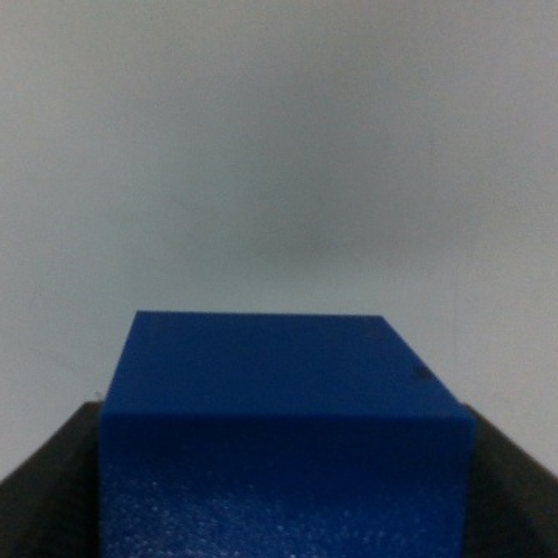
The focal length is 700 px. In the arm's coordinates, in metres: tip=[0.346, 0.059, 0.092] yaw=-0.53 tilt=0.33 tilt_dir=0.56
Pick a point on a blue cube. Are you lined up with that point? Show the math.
Blue cube: pixel (279, 419)
Spot straight below the gripper: (262, 471)
Offset right in the picture ~ 0.001 m
Offset up in the picture ~ 0.011 m
Picture right, in the arm's axes = (cos(yaw), sin(yaw)) = (cos(-0.53), sin(-0.53)) = (0.863, -0.506)
Picture up, in the arm's axes = (-sin(yaw), cos(yaw)) = (0.506, 0.863)
Move = offset right * picture right + offset up * picture up = 0.001 * (0.863, -0.506) + 0.011 * (0.506, 0.863) = (0.006, 0.009) m
New position = tip + move = (0.346, 0.059) + (0.006, 0.009) = (0.352, 0.068) m
Distance to move = sqrt(0.006**2 + 0.009**2) = 0.011 m
Lined up (within 0.02 m)? 0.011 < 0.02, so yes
